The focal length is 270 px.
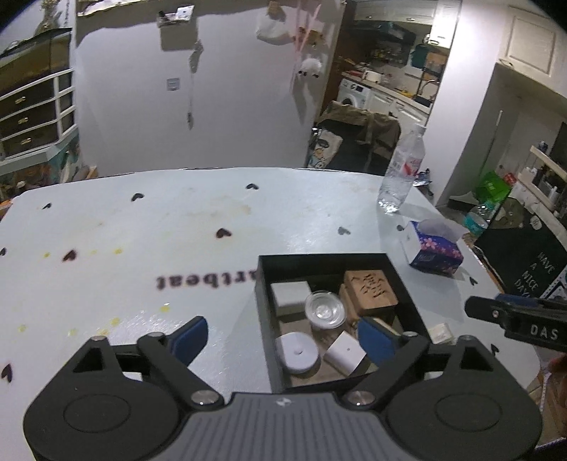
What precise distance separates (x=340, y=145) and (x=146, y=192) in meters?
0.937

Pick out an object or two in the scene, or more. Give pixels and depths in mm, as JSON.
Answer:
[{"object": "pale blue table", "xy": [142, 248], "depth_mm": 401}, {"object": "black tray", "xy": [263, 284], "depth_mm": 307}, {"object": "carved wooden block", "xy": [370, 291], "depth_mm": 362}]

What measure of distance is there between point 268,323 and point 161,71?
110.1 centimetres

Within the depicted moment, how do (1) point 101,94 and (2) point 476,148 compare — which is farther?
(2) point 476,148

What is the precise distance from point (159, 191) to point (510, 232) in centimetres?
178.8

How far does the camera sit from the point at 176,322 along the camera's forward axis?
32.4 centimetres

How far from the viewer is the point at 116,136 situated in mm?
934

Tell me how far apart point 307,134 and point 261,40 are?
52.3cm

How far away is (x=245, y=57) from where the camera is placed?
0.857 m

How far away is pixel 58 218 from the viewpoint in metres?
0.410

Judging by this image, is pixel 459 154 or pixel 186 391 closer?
pixel 186 391

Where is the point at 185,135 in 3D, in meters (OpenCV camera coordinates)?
(-0.438, -0.555, 1.046)

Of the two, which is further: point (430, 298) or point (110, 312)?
point (430, 298)

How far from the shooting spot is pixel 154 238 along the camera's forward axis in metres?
0.421

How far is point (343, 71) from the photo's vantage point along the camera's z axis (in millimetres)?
2573

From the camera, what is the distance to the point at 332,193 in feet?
2.021

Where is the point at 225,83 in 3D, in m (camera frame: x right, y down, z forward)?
(-0.242, -0.741, 0.925)

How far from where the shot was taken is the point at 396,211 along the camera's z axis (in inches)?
24.23
